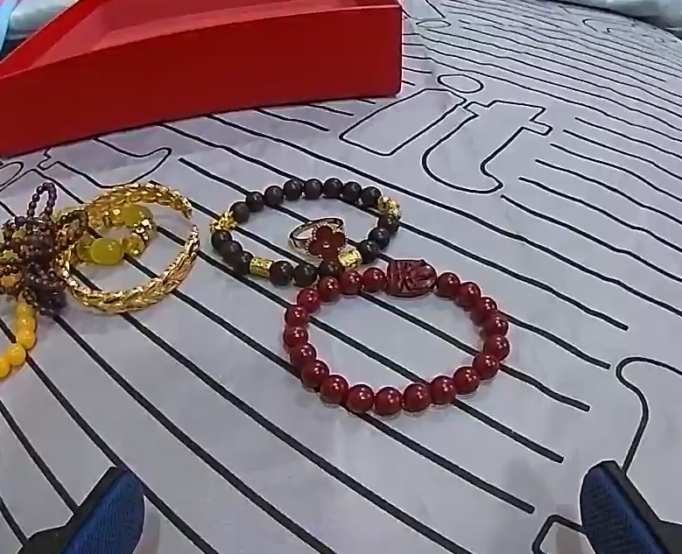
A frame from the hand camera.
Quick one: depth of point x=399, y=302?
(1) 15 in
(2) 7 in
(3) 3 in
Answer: (2)
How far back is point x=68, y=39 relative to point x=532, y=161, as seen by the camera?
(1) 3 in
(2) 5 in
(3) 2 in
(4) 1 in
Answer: (2)
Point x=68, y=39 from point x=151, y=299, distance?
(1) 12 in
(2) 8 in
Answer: (1)
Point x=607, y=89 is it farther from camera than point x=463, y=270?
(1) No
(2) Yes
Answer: (2)
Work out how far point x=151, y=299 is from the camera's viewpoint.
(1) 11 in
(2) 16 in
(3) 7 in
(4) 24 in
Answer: (3)
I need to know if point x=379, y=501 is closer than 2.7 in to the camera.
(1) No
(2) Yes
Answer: (1)
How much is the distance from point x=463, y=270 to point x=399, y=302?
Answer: 1 in.
